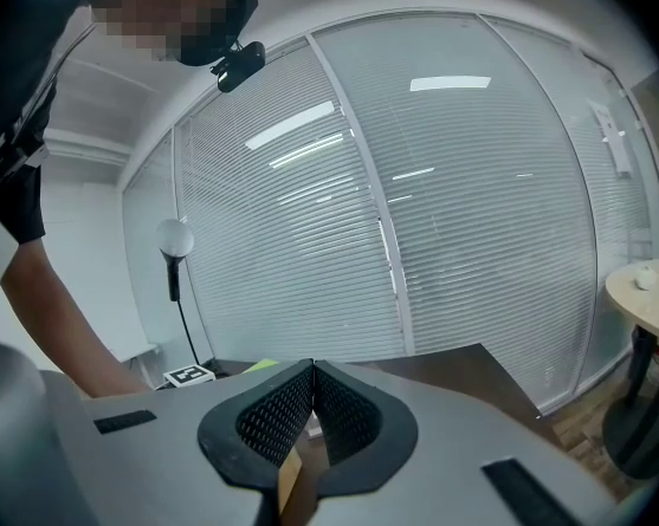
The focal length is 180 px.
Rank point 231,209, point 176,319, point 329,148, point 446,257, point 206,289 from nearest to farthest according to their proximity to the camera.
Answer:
1. point 446,257
2. point 329,148
3. point 231,209
4. point 206,289
5. point 176,319

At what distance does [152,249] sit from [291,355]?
4.123ft

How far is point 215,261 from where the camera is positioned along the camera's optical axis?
800 millimetres

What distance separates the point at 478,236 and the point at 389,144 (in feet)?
1.47

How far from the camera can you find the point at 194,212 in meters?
0.82

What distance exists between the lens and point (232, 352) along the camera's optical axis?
0.82 metres

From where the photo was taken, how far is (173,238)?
19.06 inches

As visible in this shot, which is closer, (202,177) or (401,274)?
(401,274)

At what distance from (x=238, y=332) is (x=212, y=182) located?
79.2cm

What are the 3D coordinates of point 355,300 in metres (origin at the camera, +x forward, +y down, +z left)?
(0.659, 0.141, -0.098)

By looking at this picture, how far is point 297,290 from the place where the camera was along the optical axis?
70.9 cm

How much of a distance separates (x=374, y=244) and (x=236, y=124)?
0.91 meters

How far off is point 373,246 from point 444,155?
0.42 metres

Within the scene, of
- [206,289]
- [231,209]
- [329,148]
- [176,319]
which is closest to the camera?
[329,148]

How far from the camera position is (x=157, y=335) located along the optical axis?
1.03 metres

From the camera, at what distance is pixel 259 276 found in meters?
0.74

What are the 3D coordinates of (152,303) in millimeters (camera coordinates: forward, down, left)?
(1008, 303, 1391)

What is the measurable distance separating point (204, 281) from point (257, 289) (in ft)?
1.19

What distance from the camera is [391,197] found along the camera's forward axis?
59.5 cm

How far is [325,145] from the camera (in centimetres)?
63.8

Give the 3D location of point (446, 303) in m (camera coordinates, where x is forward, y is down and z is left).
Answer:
(0.570, 0.137, -0.416)

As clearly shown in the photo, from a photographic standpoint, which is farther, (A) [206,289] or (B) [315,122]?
(A) [206,289]
